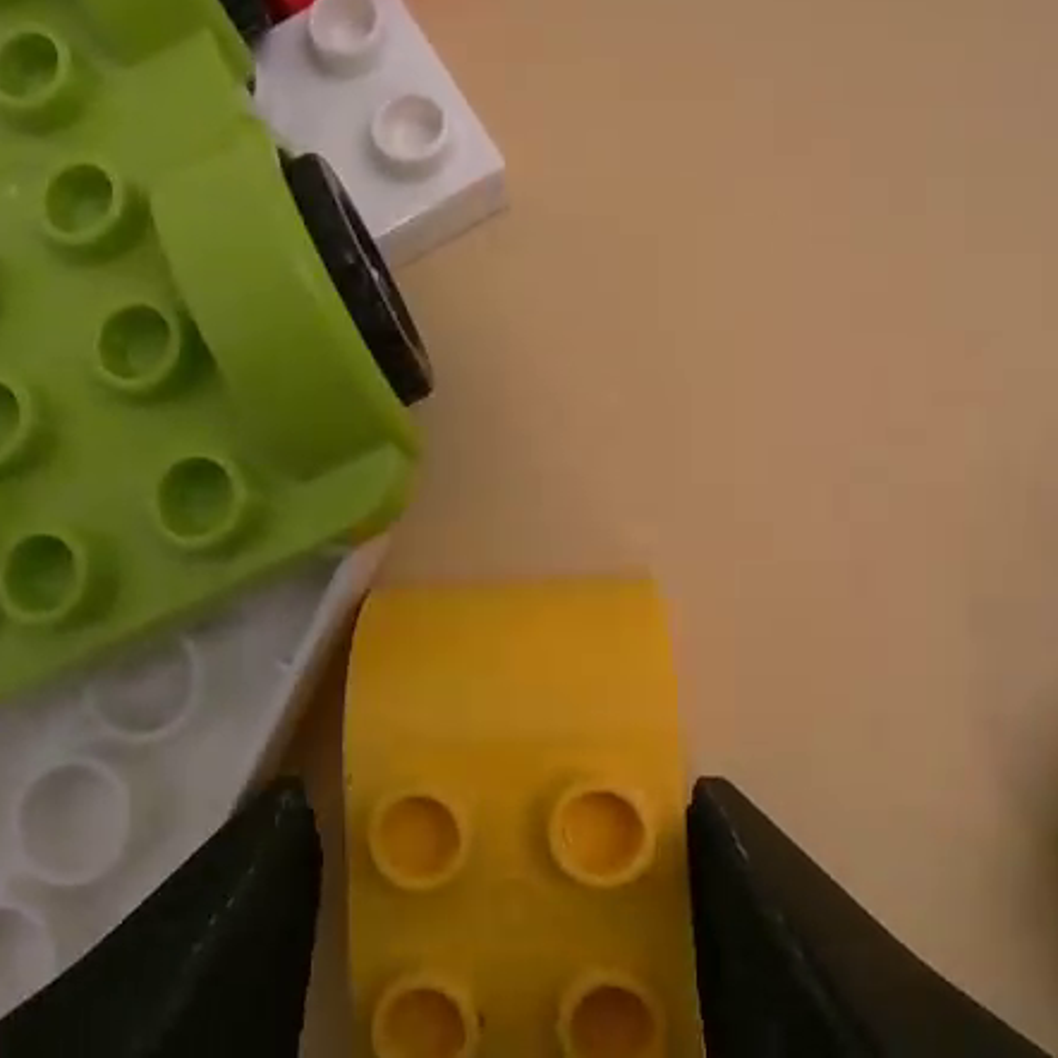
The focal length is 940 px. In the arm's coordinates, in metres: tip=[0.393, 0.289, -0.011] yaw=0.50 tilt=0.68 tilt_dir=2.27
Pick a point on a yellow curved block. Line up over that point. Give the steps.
Yellow curved block: at (518, 702)
Spot straight below the gripper: (492, 831)
Offset right in the image: about 0.004 m
Offset up in the image: about 0.013 m
Image right, in the arm's axes = (cos(yaw), sin(yaw)) = (cos(0.50), sin(0.50)) = (0.878, 0.479)
Image up, in the arm's axes = (-sin(yaw), cos(yaw)) = (-0.479, 0.878)
Move = offset right * image right + offset up * image up = 0.004 * (0.878, 0.479) + 0.013 * (-0.479, 0.878) = (-0.003, 0.013) m
Target = tip + move = (0.393, 0.289) + (-0.003, 0.013) = (0.390, 0.302) m
Distance to move = sqrt((-0.003)^2 + 0.013^2) = 0.013 m
Lined up already (within 0.02 m)? 0.013 < 0.02, so yes
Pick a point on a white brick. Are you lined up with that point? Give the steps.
White brick: at (384, 120)
Spot straight below the gripper: (492, 831)
Offset right in the image: about -0.011 m
Offset up in the image: about 0.079 m
Image right, in the arm's axes = (cos(yaw), sin(yaw)) = (cos(0.50), sin(0.50)) = (0.878, 0.479)
Image up, in the arm's axes = (-sin(yaw), cos(yaw)) = (-0.479, 0.878)
Move = offset right * image right + offset up * image up = -0.011 * (0.878, 0.479) + 0.079 * (-0.479, 0.878) = (-0.047, 0.064) m
Target = tip + move = (0.393, 0.289) + (-0.047, 0.064) = (0.346, 0.353) m
Distance to move = sqrt((-0.047)^2 + 0.064^2) = 0.079 m
Lined up (within 0.02 m)? 0.079 >= 0.02, so no
